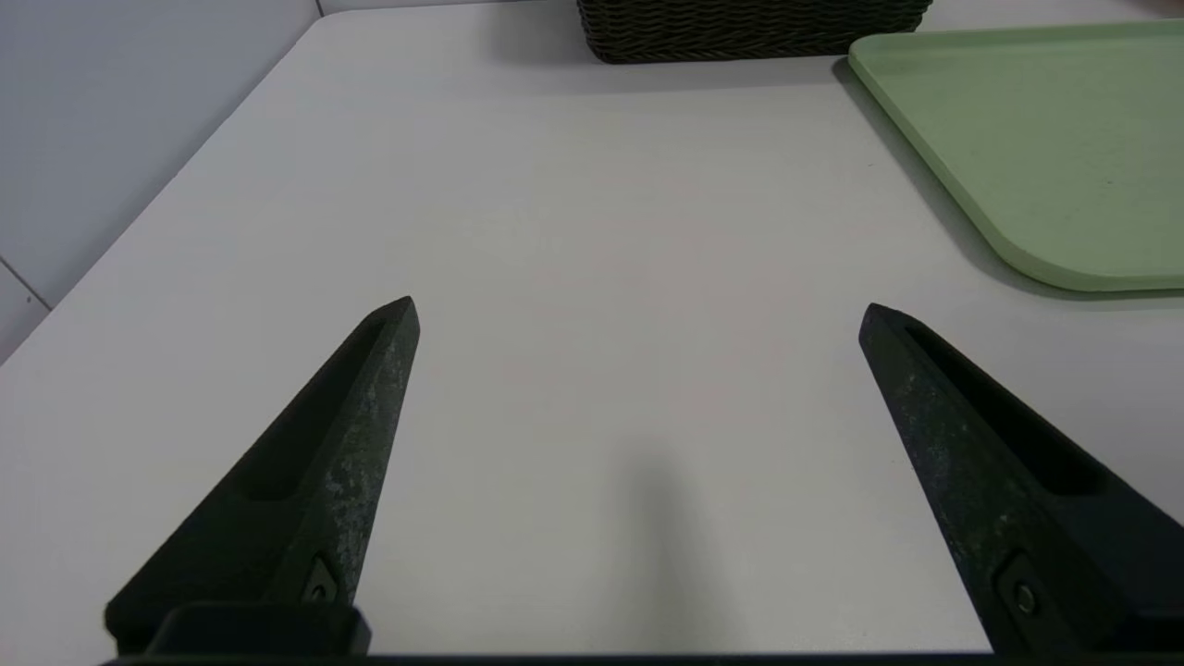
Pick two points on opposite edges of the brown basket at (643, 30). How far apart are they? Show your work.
Real size ≈ 22.2 cm
Edge pixels: (585, 31), (898, 31)
Size in the image = 898 − 585 = 313 px
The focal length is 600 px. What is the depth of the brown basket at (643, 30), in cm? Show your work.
Depth = focal length × real size / size in the image = 600 × 22.2 / 313 = 42.6 cm
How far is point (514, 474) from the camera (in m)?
0.20
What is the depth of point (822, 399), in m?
0.21
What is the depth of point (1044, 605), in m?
0.07
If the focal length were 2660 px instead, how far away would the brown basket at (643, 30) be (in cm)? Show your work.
Depth = focal length × real size / size in the image = 2660 × 22.2 / 313 = 188.7 cm
